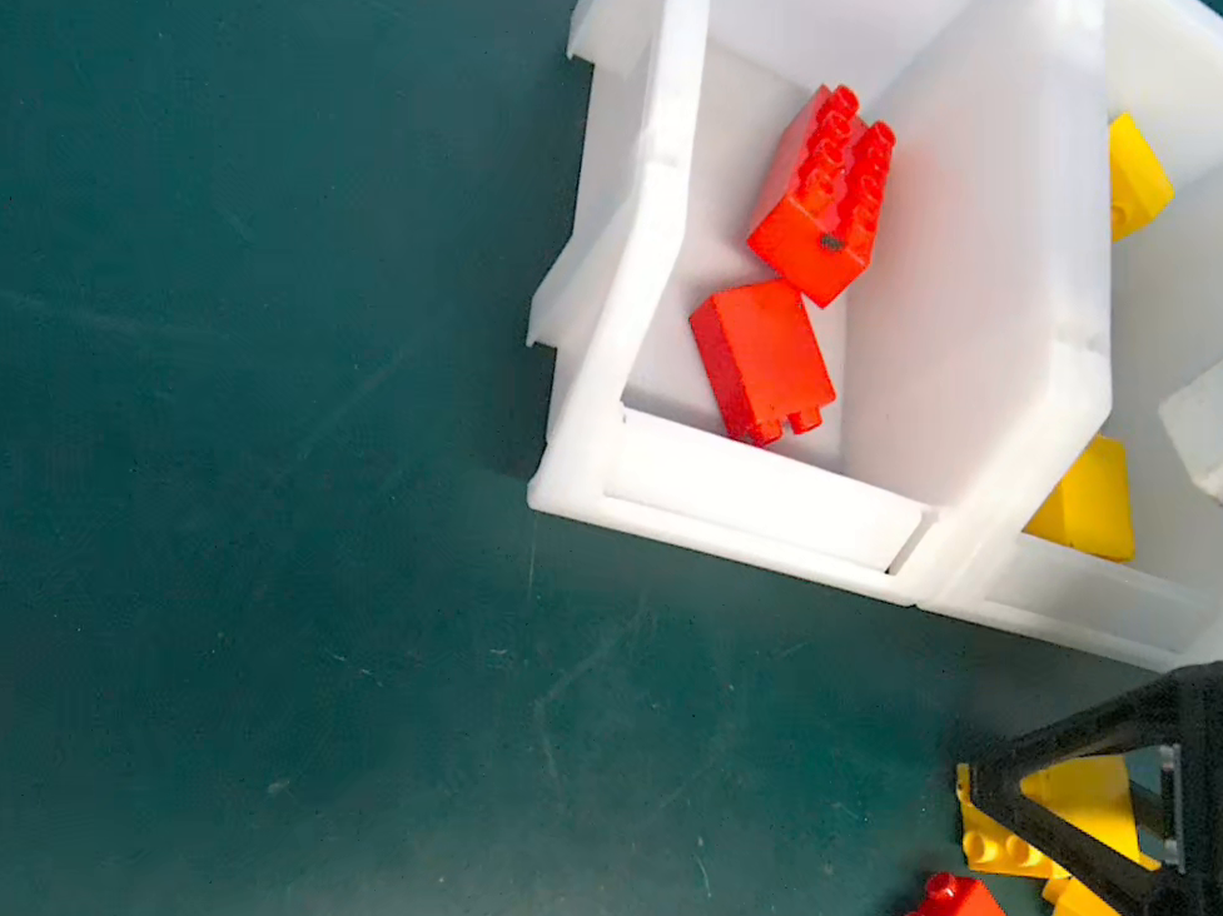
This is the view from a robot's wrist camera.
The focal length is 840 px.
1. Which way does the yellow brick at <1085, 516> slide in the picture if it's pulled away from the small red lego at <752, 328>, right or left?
right
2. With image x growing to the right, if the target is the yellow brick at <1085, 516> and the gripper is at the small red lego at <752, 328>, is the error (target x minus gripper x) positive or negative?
positive
